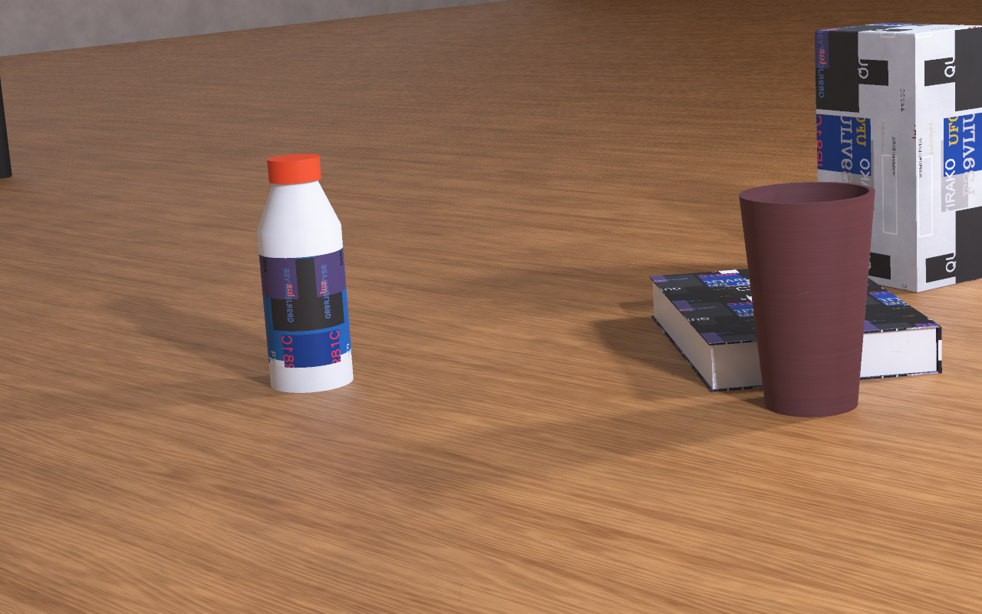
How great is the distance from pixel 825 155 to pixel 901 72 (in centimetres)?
9.6

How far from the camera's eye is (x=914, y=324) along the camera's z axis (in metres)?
0.977

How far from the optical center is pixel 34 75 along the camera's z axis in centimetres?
358.6

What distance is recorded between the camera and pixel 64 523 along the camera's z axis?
0.816m

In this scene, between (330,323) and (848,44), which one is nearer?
(330,323)

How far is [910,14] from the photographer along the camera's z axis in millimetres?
3764

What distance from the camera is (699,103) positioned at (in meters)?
2.351

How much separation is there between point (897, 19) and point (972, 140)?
2.575 meters

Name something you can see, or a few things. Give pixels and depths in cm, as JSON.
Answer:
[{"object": "cup", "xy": [808, 291], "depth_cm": 88.9}]

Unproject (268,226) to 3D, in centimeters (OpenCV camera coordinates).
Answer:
(-12.6, -4.6, 100.5)

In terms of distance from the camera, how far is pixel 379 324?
1180mm

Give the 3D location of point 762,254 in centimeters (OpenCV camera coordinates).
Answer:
(13.8, -2.7, 89.6)

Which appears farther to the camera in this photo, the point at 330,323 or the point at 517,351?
the point at 517,351

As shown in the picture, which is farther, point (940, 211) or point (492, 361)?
point (940, 211)

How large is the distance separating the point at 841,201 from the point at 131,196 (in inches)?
43.52

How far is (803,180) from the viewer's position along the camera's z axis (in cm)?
166.5

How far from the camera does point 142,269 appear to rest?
1.425 m

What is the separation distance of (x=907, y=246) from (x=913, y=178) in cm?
4.7
